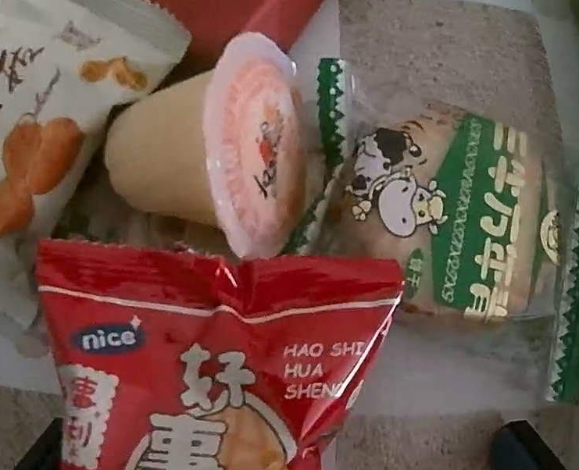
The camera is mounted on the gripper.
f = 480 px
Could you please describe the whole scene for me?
Several packaged snacks are grouped close together on a pale surface, with a grey, speckled area around it. A sealed cup sits among the wrapped snacks, and part of something red shows behind them. Dark tips, probably the gripper's, poke in at the bottom edge.
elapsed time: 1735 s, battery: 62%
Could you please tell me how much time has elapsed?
1735 s
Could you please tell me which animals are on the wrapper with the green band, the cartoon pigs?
They're cartoon cows, not pigs.
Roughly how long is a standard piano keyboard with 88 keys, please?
A standard 88-key piano keyboard is about 1.2 metres long.
The surface at x=514, y=37 or the red snack bag at x=212, y=419, which one's closer?
The red snack bag at x=212, y=419.
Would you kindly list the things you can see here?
Three wrapped snacks, a sealed cup, something red behind them, and dark gripper tips.
